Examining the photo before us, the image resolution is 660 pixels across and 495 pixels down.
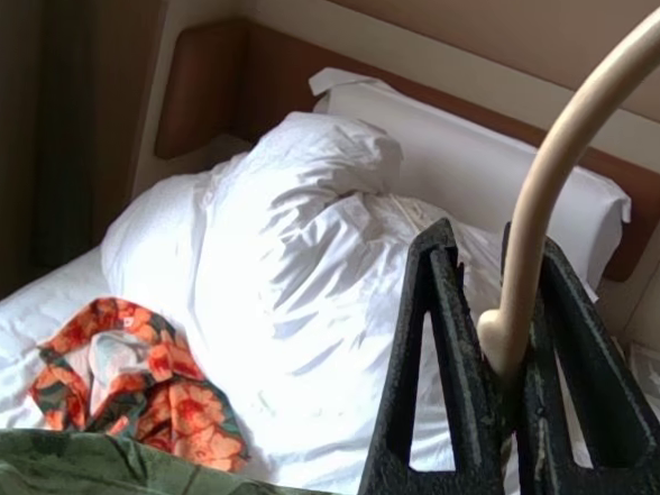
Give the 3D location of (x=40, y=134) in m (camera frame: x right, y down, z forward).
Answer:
(-0.807, -0.319, 2.186)

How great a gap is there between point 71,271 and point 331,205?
63.0 cm

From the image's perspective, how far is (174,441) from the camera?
106.7 cm

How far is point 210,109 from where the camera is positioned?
1781 mm

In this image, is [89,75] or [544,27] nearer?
[544,27]

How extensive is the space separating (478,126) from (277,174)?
0.53m

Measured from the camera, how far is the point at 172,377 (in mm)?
1146

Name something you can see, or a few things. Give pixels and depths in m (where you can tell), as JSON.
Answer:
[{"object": "cream hanger", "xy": [619, 71]}, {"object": "brown headboard", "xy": [203, 79], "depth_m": 1.724}]

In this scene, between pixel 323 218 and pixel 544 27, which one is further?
pixel 544 27

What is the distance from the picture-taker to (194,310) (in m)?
1.27

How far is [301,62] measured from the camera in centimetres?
174.1

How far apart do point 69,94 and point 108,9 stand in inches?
10.74

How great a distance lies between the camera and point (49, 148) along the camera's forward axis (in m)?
2.22

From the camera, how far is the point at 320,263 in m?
1.13

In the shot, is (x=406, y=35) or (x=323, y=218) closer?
(x=323, y=218)

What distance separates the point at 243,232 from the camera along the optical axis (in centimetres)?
118.9

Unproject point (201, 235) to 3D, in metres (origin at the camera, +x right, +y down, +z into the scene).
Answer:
(-0.226, -0.022, 1.347)

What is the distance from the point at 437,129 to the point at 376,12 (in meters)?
0.44
